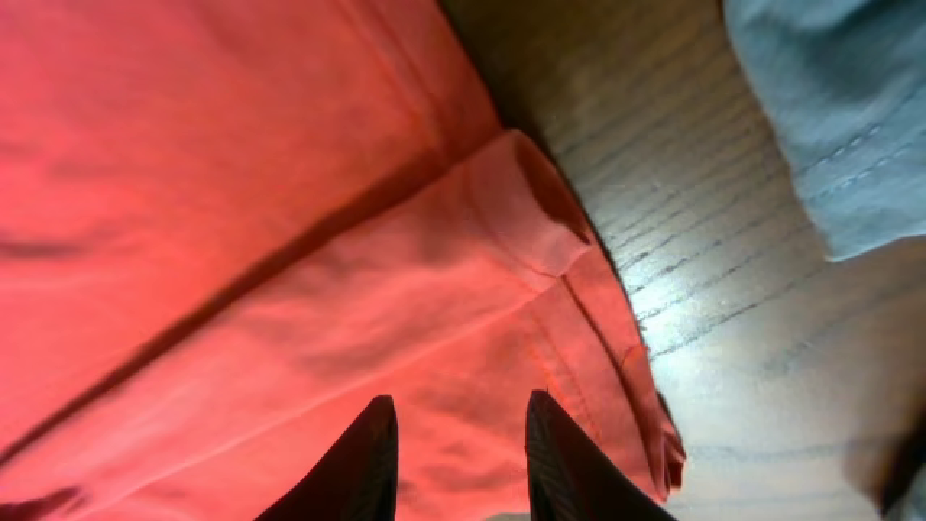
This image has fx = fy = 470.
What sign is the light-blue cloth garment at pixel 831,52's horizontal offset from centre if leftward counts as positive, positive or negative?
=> negative
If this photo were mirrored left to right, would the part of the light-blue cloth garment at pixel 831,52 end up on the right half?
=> no
